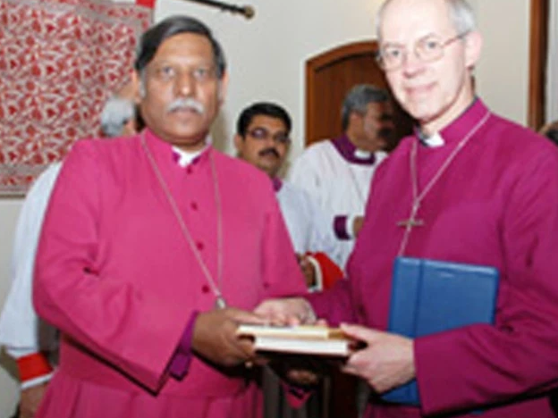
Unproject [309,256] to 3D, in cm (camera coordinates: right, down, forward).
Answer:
(14, 21, 326)

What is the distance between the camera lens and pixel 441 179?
1.56 metres

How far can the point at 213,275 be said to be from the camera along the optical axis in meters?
1.80

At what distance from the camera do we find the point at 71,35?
3852 mm

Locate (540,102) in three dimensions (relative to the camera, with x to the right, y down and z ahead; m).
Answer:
(2.11, -0.86, 5.86)

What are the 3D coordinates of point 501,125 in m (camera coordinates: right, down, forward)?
(0.47, -0.17, 1.53)

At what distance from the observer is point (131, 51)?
166 inches

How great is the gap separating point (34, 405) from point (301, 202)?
5.34ft

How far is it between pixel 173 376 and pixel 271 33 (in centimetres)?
403

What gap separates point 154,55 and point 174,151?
0.25m

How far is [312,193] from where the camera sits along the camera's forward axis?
13.8 feet

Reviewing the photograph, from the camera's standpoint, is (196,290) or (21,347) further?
(21,347)

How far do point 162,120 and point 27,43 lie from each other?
2.12 metres

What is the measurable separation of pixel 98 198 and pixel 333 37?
166 inches

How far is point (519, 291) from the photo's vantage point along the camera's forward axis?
1.38m

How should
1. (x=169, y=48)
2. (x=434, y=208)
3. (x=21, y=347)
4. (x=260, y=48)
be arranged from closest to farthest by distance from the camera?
(x=434, y=208) → (x=169, y=48) → (x=21, y=347) → (x=260, y=48)

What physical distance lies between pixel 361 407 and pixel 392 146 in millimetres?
1433

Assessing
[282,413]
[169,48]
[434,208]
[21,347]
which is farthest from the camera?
[282,413]

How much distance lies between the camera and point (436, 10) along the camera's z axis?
146cm

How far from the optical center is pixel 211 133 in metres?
5.00

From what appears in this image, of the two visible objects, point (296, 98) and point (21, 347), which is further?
point (296, 98)

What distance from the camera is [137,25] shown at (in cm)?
424

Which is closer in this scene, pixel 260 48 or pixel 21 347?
pixel 21 347
